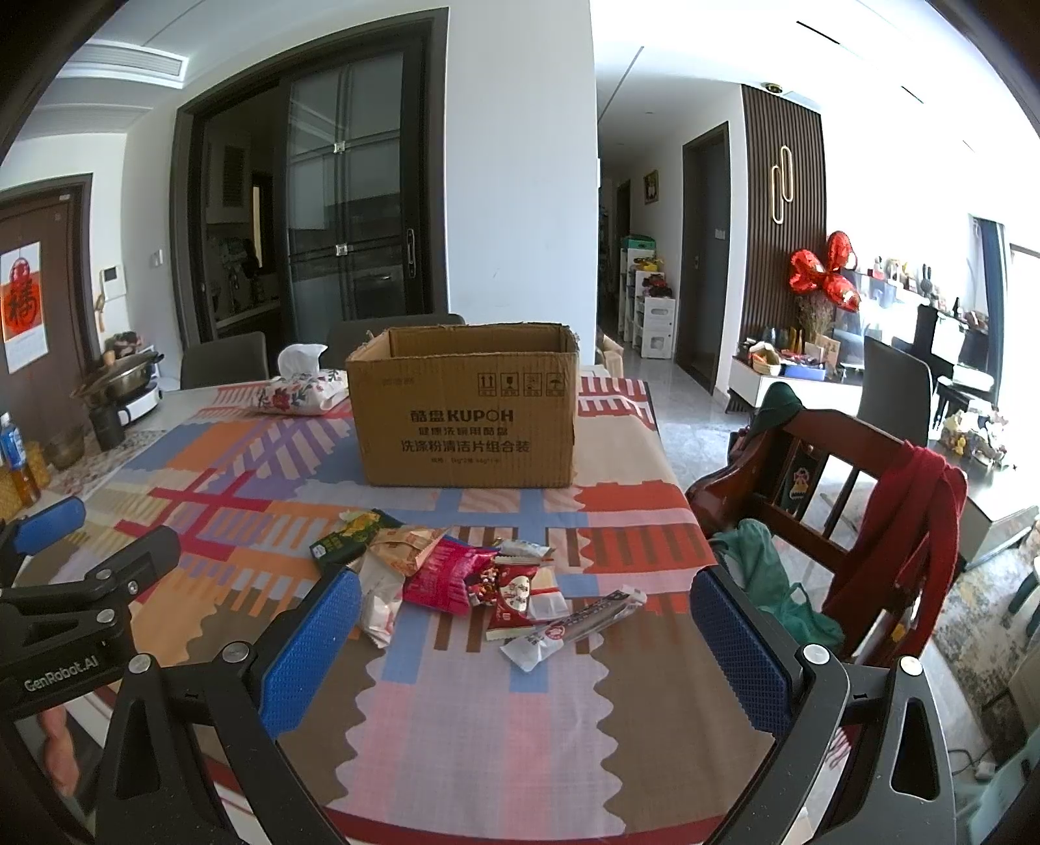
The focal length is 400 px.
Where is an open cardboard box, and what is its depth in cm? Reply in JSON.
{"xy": [465, 416], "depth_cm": 39.1}
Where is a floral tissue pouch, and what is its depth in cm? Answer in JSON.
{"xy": [299, 389], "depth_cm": 61.3}
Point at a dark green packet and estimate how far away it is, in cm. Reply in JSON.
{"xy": [344, 536], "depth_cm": 32.8}
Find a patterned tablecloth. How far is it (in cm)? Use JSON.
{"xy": [454, 702], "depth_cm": 21.6}
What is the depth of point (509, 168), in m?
1.272
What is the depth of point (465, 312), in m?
1.546
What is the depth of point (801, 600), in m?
0.437
